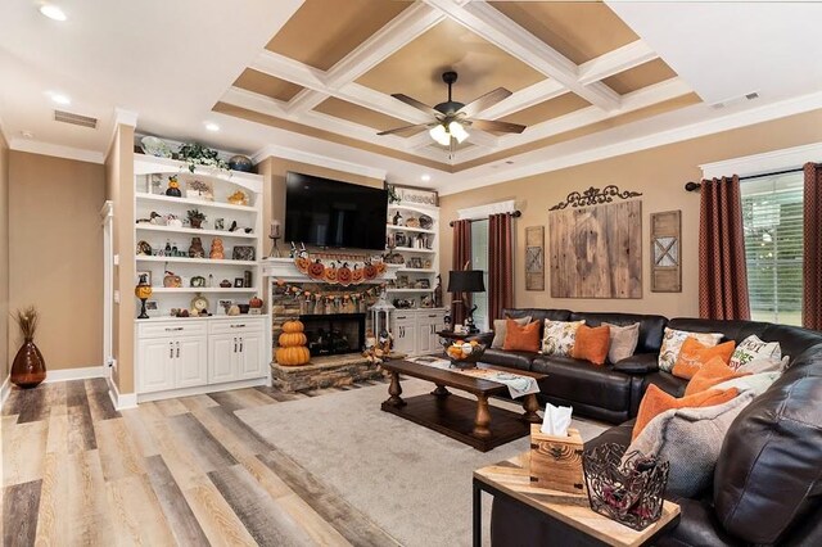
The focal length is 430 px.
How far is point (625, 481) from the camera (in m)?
1.28
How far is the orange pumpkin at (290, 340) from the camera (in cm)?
537.5
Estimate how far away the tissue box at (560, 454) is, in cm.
147.0
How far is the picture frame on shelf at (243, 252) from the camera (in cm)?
570.7
